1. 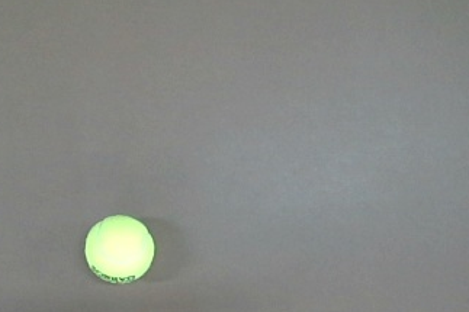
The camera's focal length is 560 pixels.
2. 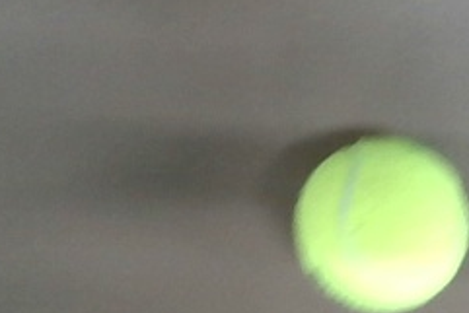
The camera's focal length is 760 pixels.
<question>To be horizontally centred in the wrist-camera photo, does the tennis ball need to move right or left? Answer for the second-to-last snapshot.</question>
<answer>Right.</answer>
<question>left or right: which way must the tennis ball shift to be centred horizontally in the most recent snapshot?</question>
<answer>Left.</answer>
